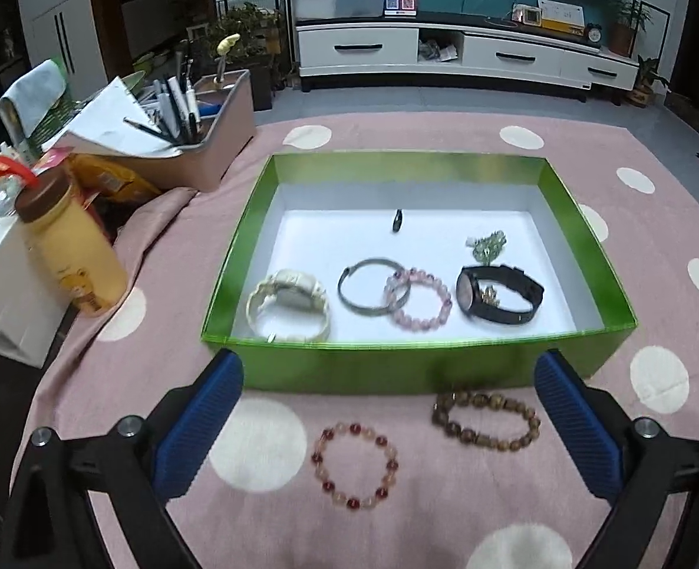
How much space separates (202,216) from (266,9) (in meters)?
1.812

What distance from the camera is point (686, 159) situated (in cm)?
125.4

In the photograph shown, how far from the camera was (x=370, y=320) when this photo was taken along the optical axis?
0.287 m

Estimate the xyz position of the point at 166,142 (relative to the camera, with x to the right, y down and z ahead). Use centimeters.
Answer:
(-22.5, -16.2, 37.2)

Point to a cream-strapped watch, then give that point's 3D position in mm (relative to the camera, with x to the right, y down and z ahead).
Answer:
(288, 307), at (-50, 19, 296)

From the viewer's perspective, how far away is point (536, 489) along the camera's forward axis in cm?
19.0

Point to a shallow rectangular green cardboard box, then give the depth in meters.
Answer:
[416, 366], 0.207 meters

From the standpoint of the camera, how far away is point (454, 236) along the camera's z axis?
1.121ft

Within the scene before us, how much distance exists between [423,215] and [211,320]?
0.239 metres

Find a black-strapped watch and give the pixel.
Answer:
[499,294]

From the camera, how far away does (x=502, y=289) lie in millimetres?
296

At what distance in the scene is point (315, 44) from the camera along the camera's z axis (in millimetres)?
1479

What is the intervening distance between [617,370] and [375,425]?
0.663 feet

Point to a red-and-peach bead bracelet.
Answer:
(356, 466)

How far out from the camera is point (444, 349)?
7.53 inches

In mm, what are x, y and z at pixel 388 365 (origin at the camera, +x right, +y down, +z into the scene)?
(22, 47, 207)

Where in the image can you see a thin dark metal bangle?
[372, 284]

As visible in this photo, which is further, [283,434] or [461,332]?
[461,332]

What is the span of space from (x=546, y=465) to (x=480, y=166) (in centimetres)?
27.0

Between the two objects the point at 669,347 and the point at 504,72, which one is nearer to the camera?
the point at 669,347

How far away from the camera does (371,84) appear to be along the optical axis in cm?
170.0

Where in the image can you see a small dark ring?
(398, 220)

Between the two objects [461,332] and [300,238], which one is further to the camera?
[300,238]
